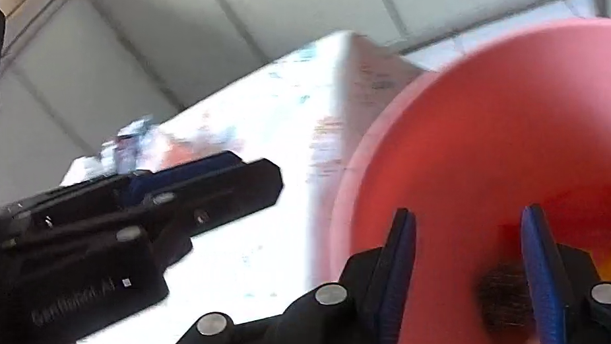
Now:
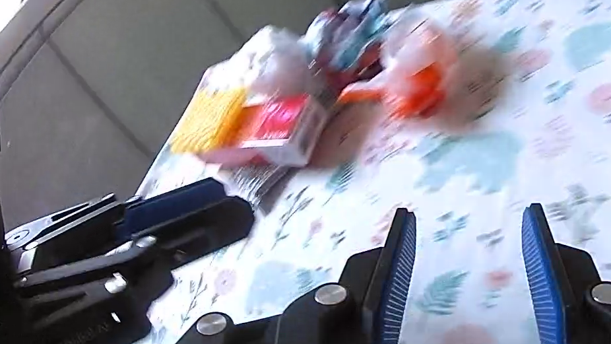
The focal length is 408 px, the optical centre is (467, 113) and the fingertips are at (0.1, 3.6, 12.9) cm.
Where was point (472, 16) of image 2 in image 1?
[209, 115]
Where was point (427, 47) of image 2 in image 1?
[166, 156]
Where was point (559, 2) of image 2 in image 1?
[262, 90]
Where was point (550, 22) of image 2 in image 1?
[254, 111]
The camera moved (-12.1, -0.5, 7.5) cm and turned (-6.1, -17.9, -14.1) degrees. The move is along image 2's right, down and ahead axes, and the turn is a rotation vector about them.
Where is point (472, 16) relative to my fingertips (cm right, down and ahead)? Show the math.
In image 1: (209, 115)
Lens distortion: too large to triangulate
Depth ~ 29.8 cm
Right of the camera ~ 0.4 cm
Down from the camera ~ -7.3 cm
From the fingertips = (right, down, depth) - fingertips = (0.4, -7.3, 29.8) - (0.1, 3.6, 12.9) = (0.3, -10.9, 16.9) cm
Between the fingers? no
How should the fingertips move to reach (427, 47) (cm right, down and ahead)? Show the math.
In image 1: (166, 156)
Lens distortion: too large to triangulate
Depth ~ 23.8 cm
Right of the camera = (x - centre x) * depth / focal length = (427 - 467) * 23.8 / 408 = -2.3 cm
Down from the camera = (y - centre y) * depth / focal length = (47 - 113) * 23.8 / 408 = -3.9 cm
From the fingertips = (right, down, depth) - fingertips = (-2.3, -3.9, 23.8) - (0.1, 3.6, 12.9) = (-2.4, -7.5, 10.9) cm
Between the fingers? no
